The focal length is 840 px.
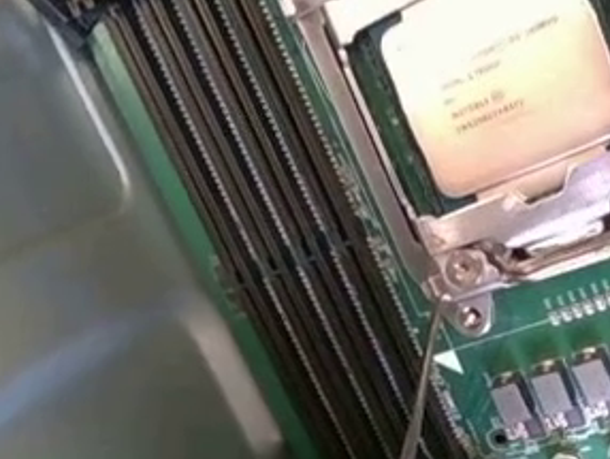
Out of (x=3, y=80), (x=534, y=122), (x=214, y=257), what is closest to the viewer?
(x=534, y=122)

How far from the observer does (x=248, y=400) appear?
226 millimetres

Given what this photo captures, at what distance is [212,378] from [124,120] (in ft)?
0.223

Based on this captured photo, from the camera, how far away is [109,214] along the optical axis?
207 millimetres

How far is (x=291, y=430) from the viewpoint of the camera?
226 mm

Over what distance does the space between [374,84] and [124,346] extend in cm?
8.1

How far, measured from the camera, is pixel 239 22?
198mm

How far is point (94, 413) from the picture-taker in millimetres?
180

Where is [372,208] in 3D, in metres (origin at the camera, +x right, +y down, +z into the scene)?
(0.016, -0.005, 0.201)

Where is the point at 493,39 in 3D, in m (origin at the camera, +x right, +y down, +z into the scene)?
(0.038, -0.038, 0.173)

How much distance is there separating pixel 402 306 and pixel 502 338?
0.026 m

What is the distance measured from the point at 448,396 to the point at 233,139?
8.1 cm

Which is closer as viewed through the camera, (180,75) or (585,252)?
(585,252)

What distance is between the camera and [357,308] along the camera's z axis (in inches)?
8.17

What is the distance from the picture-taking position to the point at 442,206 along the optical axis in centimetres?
18.9

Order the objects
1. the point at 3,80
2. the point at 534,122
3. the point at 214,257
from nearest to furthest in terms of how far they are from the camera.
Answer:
the point at 534,122, the point at 3,80, the point at 214,257

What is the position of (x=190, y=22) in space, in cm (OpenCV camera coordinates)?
(-2.6, -4.7, 20.5)

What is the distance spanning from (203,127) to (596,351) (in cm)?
10.7

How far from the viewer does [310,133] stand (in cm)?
19.8

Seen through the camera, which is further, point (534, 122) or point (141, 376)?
point (141, 376)

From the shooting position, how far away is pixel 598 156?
17.0 cm

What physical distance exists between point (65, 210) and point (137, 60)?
0.132ft
